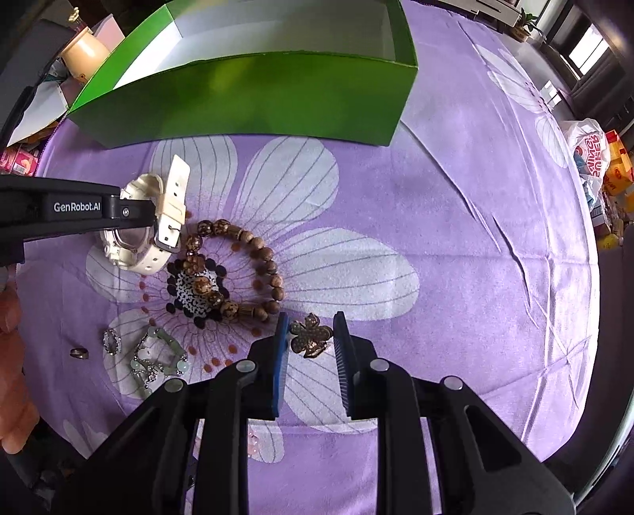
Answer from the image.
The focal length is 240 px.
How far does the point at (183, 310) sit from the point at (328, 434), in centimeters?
12.3 centimeters.
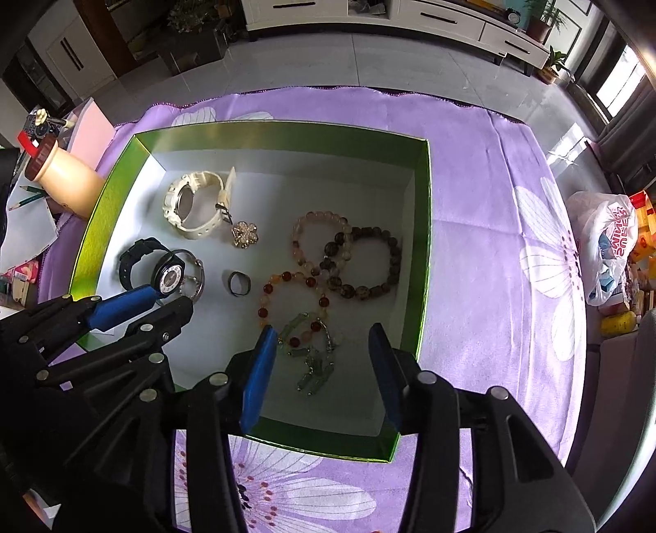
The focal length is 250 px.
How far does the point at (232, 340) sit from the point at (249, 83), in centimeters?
117.1 centimeters.
